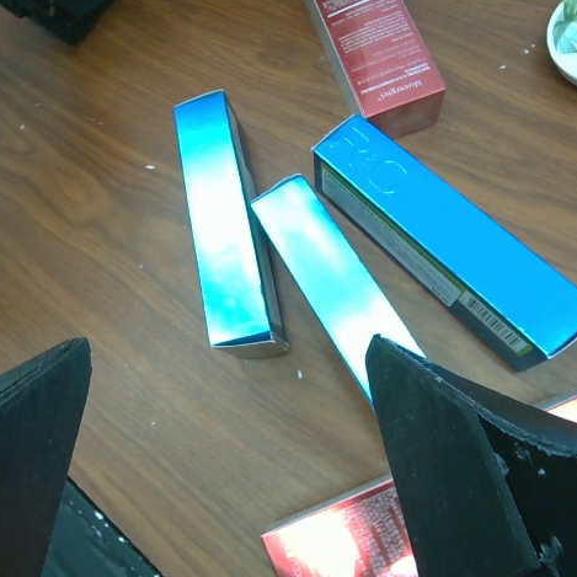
Question: Guess the length of the blue carton at (518, 303). In inches, please. Reply in plain English.
Answer: 7.3 inches, roughly.

Question: Width of the blue carton at (518, 303) please. In inches, please. Reply in plain English.
Answer: Around 2.2 inches across.

